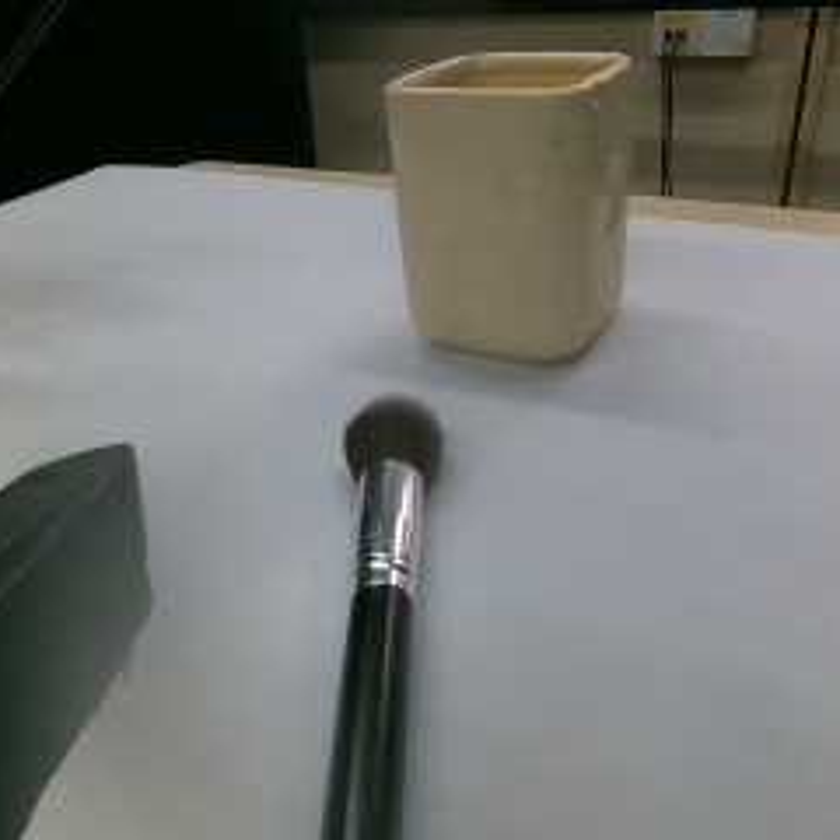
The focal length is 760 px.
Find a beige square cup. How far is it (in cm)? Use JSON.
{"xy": [512, 201], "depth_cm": 27.6}
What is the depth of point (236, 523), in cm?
24.9
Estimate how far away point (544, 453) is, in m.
0.27
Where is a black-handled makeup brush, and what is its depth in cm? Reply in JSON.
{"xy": [376, 579], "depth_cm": 20.2}
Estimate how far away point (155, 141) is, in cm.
117.0
